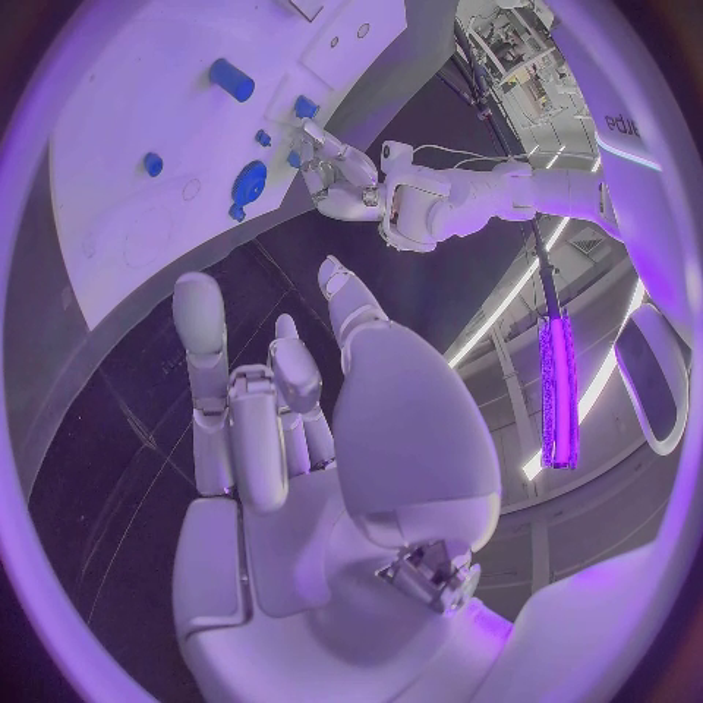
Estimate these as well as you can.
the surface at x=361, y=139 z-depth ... 18.1 in
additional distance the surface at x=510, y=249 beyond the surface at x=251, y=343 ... 9.8 in
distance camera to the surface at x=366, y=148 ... 22.5 in
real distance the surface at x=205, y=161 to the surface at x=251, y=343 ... 27.0 in
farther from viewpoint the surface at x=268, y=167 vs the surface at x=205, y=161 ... the surface at x=268, y=167
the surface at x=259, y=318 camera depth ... 31.7 in
